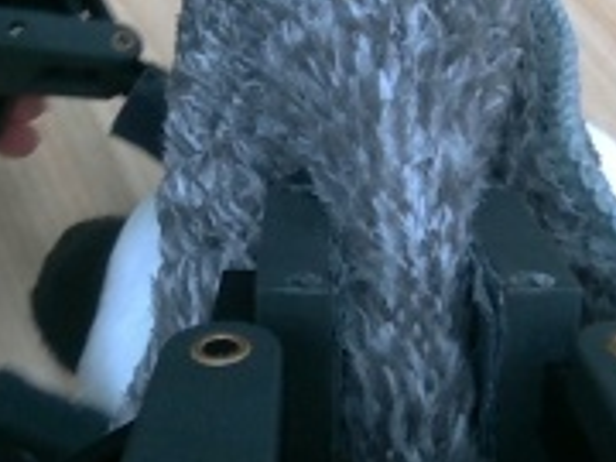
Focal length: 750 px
1. Looking at this photo, what's the depth of the point at 395,429?
80 mm.
2. What is the true 3D distance from the point at 467,63 to the point at 614,350?
36 mm.
3. For this image, determine the depth of the point at 467,63.
86 mm.
